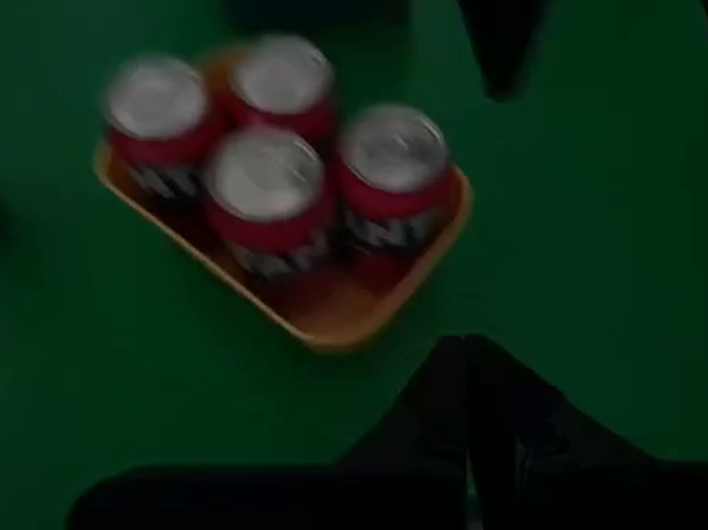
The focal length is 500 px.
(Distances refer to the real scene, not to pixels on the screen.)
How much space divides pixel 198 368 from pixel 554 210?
29.1cm

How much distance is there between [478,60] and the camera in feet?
0.760

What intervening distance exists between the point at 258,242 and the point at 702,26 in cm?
52.2

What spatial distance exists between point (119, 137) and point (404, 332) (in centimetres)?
20.7

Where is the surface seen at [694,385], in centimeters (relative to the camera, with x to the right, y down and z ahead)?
(23.9, 8.5, 32.3)

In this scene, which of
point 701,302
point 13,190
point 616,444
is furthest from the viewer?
point 13,190

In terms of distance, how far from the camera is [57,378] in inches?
13.47

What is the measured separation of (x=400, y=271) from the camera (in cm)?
31.3

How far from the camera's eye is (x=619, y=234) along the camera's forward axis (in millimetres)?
377

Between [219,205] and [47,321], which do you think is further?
[47,321]

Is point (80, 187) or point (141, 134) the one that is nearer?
point (141, 134)

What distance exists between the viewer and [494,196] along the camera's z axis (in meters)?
0.395

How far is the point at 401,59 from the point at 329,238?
261 mm

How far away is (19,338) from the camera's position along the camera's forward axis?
354mm

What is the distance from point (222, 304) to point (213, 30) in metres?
0.276

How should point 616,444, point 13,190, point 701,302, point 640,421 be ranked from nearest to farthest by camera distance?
point 616,444, point 640,421, point 701,302, point 13,190

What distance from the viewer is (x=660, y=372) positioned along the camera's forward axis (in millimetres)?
329

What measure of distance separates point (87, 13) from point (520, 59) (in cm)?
44.0

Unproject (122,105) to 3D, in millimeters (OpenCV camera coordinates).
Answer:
(-120, -83, 276)

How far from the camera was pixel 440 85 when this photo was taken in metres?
0.448

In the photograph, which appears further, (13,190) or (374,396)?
(13,190)

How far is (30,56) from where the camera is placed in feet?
1.537

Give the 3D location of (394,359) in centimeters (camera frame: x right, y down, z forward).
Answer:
(2.8, 6.5, 34.0)
